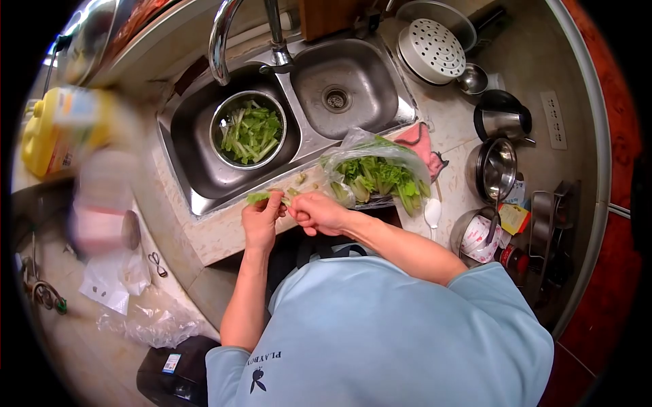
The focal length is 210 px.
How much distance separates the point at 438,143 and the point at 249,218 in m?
0.564

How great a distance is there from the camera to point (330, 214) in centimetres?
36.5

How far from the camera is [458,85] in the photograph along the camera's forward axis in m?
0.500

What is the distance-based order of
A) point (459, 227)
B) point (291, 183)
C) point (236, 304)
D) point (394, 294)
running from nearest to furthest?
point (394, 294), point (236, 304), point (291, 183), point (459, 227)

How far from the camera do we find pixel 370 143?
0.458m

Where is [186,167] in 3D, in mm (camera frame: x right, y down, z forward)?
(-545, -135, 649)

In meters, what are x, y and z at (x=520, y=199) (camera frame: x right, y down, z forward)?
(0.671, -0.013, 0.506)

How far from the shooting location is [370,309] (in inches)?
9.37

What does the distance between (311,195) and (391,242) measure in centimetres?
17.3

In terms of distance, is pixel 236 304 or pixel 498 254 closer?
pixel 236 304

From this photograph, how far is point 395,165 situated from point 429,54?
313mm

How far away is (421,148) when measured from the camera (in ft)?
1.740

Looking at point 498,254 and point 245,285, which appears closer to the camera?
point 245,285

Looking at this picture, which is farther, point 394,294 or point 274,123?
point 274,123

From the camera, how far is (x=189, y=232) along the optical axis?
0.527 metres

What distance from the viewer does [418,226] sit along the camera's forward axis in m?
0.603

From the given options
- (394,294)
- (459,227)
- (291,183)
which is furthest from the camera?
(459,227)

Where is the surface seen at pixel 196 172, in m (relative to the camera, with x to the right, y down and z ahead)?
(-0.506, -0.115, 0.663)

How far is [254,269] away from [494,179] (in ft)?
2.447

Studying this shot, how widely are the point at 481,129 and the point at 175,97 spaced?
99.6cm

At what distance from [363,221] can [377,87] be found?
1.791 feet

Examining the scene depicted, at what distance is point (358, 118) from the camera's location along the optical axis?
2.194 feet

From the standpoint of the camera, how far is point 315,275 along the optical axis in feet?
1.103
